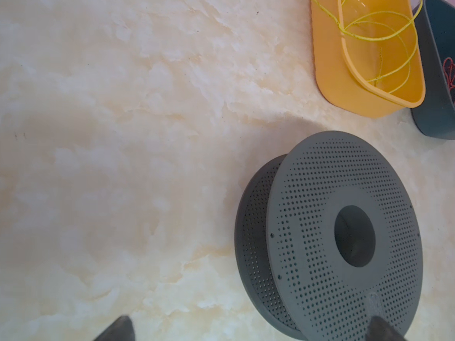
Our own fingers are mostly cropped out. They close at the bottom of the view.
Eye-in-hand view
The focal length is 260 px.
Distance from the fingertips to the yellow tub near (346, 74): 306 millimeters.
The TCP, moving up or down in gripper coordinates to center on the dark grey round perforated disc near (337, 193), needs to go 29 millimeters down.
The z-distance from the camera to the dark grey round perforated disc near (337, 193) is 245 millimeters.
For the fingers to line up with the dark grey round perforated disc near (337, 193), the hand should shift 88 millimeters right.
